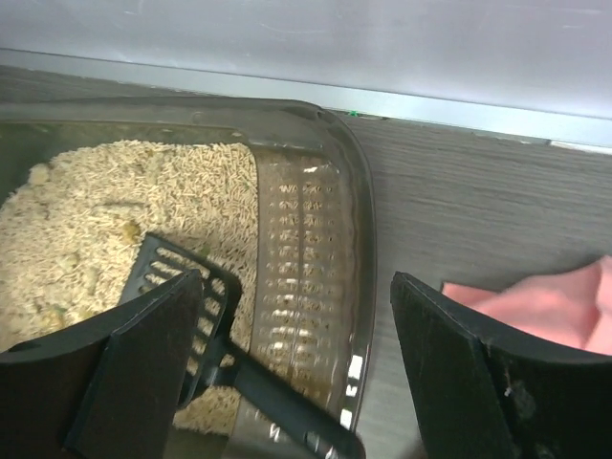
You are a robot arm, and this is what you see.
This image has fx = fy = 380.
### The black slotted scoop near <307, 423> closer than 10 cm to the fingertips? Format: JSON
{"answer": true}

### The litter box near <304, 148> closer than 14 cm to the fingertips? Format: JSON
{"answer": true}

### The cloth near <559, 308> closer than 10 cm to the fingertips? Format: JSON
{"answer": false}

